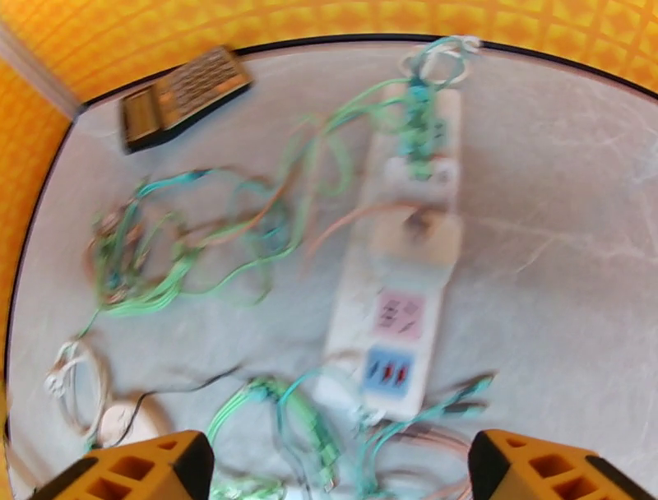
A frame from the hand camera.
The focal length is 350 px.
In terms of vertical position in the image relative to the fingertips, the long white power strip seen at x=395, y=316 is further up.
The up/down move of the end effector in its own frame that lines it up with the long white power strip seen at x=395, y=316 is 62 mm down.
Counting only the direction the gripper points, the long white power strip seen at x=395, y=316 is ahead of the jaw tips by 151 mm.
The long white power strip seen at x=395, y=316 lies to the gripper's right.
